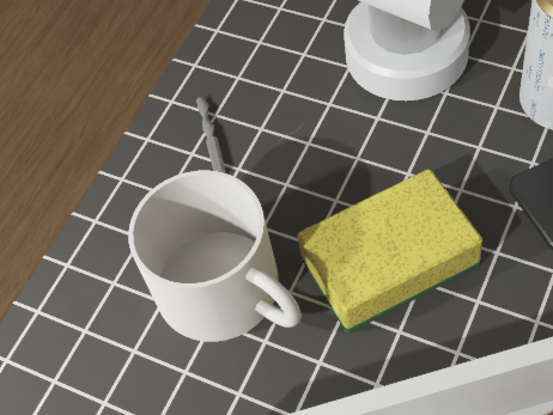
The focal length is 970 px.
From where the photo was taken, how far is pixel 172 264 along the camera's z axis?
706 mm

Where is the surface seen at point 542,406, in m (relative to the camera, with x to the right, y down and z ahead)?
(0.169, 0.126, 0.618)

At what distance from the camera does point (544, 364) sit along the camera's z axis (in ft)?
1.848

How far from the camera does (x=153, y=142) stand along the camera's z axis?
2.539ft

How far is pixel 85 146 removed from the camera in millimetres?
1769

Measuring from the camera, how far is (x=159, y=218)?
26.46 inches

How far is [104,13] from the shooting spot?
194.8cm

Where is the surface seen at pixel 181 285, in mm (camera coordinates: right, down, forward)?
(-60, 49, 609)

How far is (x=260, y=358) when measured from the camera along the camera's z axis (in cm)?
66.3

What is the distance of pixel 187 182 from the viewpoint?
2.164ft

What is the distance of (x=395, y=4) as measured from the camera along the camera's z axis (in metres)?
0.686

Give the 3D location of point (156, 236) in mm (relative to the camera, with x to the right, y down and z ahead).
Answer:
(-84, 20, 679)
